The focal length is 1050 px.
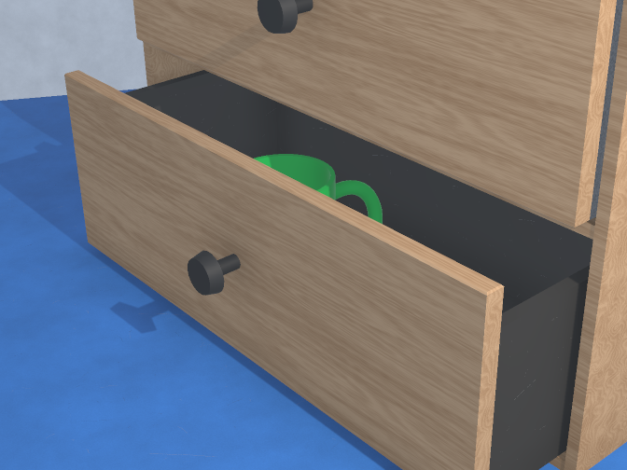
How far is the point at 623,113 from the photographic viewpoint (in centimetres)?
48.2

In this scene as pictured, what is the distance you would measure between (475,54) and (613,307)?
0.489 ft

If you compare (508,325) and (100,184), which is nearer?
(508,325)

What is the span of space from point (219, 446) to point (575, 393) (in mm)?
207

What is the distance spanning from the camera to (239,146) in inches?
34.37

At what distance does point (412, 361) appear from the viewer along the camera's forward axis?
1.785 feet

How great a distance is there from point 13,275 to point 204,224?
0.208m

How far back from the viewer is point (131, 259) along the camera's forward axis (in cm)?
76.9

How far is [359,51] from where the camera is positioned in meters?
0.592

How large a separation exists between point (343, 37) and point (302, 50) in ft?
0.134

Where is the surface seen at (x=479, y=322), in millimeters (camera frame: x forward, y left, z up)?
(494, -78, -41)

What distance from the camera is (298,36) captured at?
63.1 cm

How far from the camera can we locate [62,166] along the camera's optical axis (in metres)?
0.966

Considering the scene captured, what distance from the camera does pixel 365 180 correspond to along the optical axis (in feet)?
2.700

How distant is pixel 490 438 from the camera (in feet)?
1.751

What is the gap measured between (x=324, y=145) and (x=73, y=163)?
261 mm

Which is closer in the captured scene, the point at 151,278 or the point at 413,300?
the point at 413,300

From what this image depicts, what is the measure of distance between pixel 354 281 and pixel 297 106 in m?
0.144

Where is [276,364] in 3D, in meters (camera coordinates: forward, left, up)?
(0.654, 0.023, -0.081)

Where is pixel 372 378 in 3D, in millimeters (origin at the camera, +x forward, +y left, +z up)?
(578, -33, -79)
